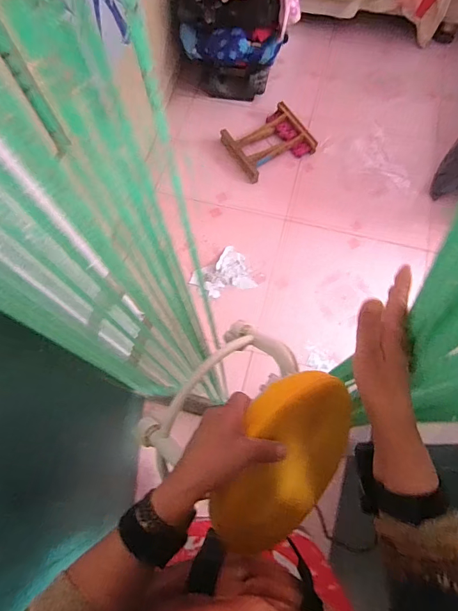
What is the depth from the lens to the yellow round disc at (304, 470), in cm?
49.8
